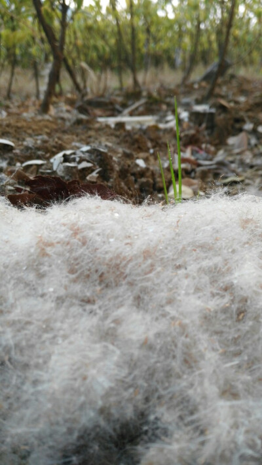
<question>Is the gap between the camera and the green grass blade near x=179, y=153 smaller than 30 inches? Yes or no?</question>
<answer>Yes</answer>
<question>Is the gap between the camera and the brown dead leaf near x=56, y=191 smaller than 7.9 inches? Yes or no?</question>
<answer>No</answer>
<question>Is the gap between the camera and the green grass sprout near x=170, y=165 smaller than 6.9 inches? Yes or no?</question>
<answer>No</answer>
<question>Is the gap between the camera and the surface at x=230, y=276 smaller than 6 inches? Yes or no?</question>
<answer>No</answer>
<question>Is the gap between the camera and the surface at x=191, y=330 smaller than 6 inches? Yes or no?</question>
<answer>No</answer>
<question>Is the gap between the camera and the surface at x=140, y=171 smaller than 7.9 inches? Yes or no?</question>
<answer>No</answer>
